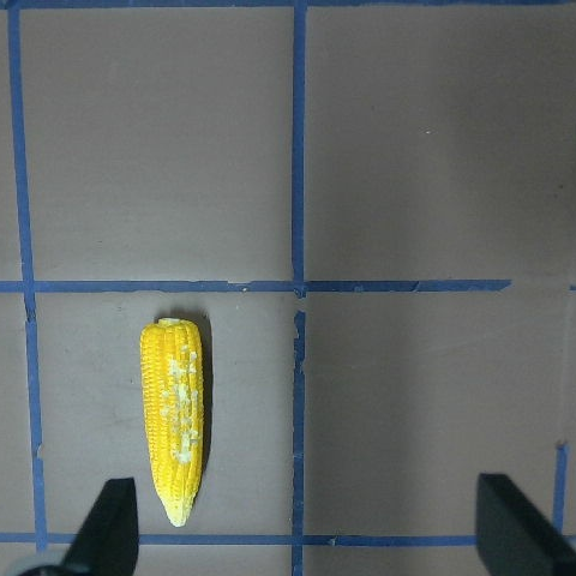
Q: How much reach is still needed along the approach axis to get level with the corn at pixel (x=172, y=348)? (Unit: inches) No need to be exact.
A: About 11 inches.
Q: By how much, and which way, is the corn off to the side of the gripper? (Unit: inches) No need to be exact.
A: Left by 3 inches.
